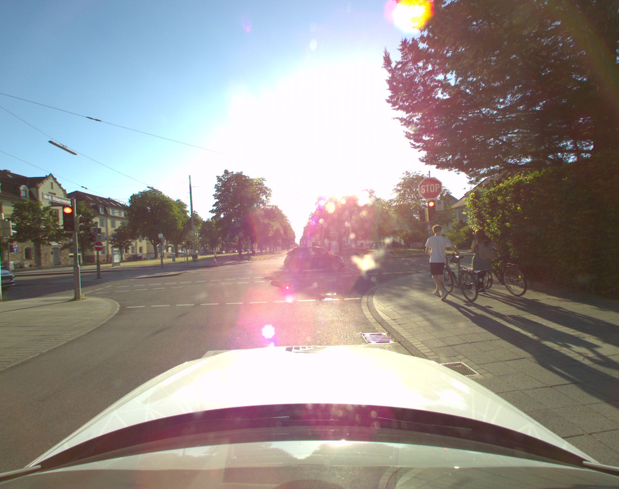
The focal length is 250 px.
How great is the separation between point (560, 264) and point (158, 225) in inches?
2694

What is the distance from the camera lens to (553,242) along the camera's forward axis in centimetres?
600

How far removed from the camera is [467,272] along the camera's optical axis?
5917mm

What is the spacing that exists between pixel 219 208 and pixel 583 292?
123 ft

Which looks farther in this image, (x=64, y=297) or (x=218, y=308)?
(x=64, y=297)

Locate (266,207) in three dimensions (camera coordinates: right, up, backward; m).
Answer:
(-8.83, 7.46, -51.43)

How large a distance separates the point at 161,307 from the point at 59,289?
9.41 m

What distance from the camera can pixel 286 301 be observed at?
738 cm

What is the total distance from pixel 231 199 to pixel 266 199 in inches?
532

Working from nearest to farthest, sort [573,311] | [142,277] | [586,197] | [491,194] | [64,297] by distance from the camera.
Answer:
1. [573,311]
2. [586,197]
3. [491,194]
4. [64,297]
5. [142,277]

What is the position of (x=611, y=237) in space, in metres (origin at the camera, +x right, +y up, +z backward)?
(5.59, 0.13, -4.90)

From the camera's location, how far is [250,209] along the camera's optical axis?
38.3m

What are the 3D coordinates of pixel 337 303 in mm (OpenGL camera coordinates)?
(711, -1565, -6774)

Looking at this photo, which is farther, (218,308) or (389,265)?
(389,265)

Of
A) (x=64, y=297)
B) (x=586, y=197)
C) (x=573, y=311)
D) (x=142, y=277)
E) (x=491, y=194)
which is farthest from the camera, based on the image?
(x=142, y=277)

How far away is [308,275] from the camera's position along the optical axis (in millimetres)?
13231

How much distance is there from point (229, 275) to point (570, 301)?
13525 mm

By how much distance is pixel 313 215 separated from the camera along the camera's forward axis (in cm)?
5497

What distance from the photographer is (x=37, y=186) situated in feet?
148

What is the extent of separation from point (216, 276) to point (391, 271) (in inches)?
375

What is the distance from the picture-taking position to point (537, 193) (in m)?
6.14

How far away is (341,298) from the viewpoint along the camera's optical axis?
756 centimetres

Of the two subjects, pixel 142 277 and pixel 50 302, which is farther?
pixel 142 277
